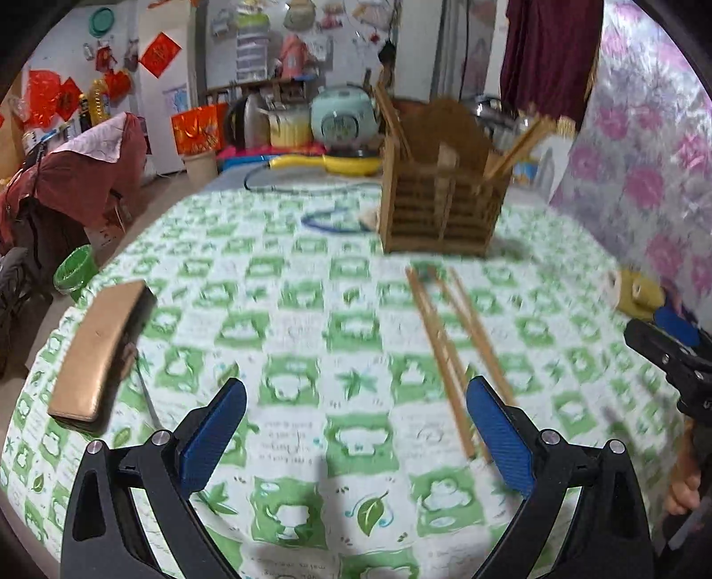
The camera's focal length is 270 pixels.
Of the brown slatted wooden utensil holder at (441, 209) and the point at (202, 121), which sits deeper in the scene?
(1) the point at (202, 121)
(2) the brown slatted wooden utensil holder at (441, 209)
Answer: (1)
Can you tell how far the point at (246, 166) is from the camera?
(1) 1558 millimeters
(2) 732 millimeters
Answer: (2)
The point at (504, 412) is less than 54 millimeters from camera, true?
(1) No
(2) Yes
Answer: (1)
How far do you reckon the brown slatted wooden utensil holder at (441, 209) is from the point at (246, 166)?
(1) 1011 millimeters
(2) 699 millimeters
(3) 1462 millimeters
(4) 2115 millimeters
Answer: (2)
Which is the far one, the point at (493, 197) or the point at (426, 359)?
(1) the point at (493, 197)
(2) the point at (426, 359)
Answer: (1)
Tell me the distance between the point at (337, 478) and the point at (202, 121).
(1) 3594 millimeters
(2) 2055 millimeters
Answer: (2)
How far is the point at (337, 478) from me, looking through this camera?
(1) 83 millimeters
(2) 235 millimeters
(3) 140 millimeters
(4) 396 millimeters
Answer: (3)
How far off is the point at (430, 320) from the point at (504, 412)?
(1) 533 millimeters
(2) 299 millimeters
(3) 168 millimeters
(4) 95 millimeters
Answer: (3)
